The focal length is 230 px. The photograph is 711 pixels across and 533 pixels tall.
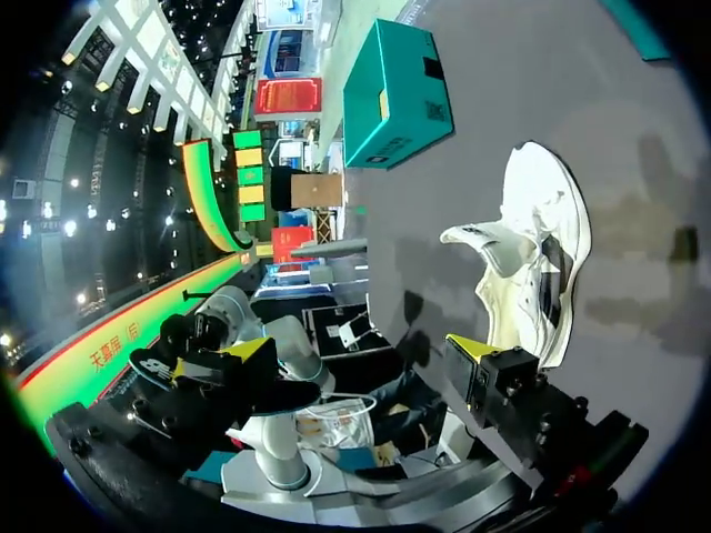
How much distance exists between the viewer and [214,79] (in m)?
5.291

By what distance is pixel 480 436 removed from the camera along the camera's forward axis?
0.330 metres

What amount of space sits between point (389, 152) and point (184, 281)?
7.532 metres

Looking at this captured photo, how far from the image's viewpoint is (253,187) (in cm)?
668.3

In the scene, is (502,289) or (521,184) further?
(502,289)

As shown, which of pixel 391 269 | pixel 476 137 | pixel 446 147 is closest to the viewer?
pixel 476 137

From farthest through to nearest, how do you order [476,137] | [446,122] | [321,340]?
[321,340]
[446,122]
[476,137]

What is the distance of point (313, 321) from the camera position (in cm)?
258.0

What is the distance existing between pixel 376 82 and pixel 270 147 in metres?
7.262

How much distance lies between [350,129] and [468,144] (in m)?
0.434

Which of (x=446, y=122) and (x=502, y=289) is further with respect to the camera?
(x=446, y=122)

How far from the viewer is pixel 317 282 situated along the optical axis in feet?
20.061

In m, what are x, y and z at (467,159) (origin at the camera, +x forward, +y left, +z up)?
(0.372, -0.194, 0.174)

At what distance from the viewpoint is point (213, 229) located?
6.602m

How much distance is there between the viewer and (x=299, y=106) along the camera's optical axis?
5798mm

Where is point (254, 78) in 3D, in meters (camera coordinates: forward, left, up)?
(5.932, 3.711, 6.235)

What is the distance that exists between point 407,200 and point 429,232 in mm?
141

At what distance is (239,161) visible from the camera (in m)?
6.406

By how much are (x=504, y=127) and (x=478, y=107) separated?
0.076 m

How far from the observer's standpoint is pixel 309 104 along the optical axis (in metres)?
5.818

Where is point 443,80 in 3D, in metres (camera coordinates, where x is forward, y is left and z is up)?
(0.371, -0.175, 0.367)

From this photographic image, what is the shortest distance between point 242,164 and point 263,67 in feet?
11.131

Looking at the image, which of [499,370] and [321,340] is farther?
[321,340]
